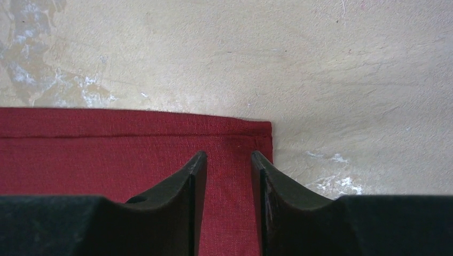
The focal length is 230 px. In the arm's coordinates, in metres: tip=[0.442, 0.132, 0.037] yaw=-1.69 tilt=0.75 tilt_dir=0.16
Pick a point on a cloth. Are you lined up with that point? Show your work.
Cloth: pixel (76, 151)
Spot straight below the gripper: (236, 146)
Gap right in the picture ≈ -0.147 m
Gap up in the picture ≈ -0.012 m
Picture right, in the arm's axes = (cos(yaw), sin(yaw)) = (cos(-1.69), sin(-1.69)) = (-0.119, -0.993)
Picture up, in the arm's axes = (-sin(yaw), cos(yaw)) = (0.993, -0.119)
Move = gap right × picture right + gap up × picture up = -0.147 × (-0.119, -0.993) + (-0.012) × (0.993, -0.119) = (0.006, 0.147) m
New position = tip + move = (0.442, 0.132) + (0.006, 0.147) = (0.448, 0.279) m
Distance to move = √(0.006² + 0.147²) = 0.147 m
Lined up (within 0.02 m)? 0.147 ≥ 0.02, so no
